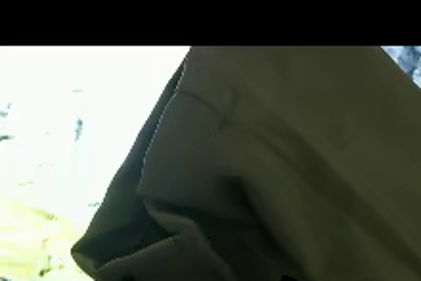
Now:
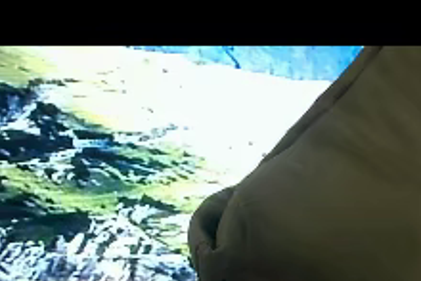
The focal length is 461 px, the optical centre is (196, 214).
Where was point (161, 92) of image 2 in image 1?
out of view
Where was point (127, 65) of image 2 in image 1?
out of view
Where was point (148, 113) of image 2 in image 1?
out of view
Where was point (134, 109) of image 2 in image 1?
out of view
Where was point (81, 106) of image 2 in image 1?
out of view
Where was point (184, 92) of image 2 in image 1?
out of view
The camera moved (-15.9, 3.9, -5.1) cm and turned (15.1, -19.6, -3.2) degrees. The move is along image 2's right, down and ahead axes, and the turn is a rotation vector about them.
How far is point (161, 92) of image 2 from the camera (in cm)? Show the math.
Match in image 1: out of view, so can't triangulate
Depth ≈ 25.6 cm
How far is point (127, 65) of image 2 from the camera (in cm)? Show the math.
Match in image 1: out of view, so can't triangulate
Depth ≈ 25.9 cm
